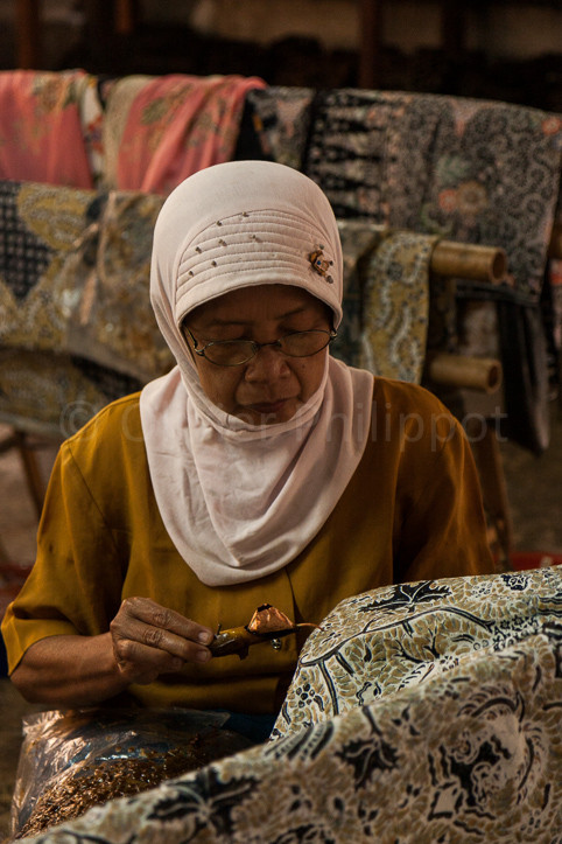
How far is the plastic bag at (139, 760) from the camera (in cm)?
120.9
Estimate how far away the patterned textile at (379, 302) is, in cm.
201.2
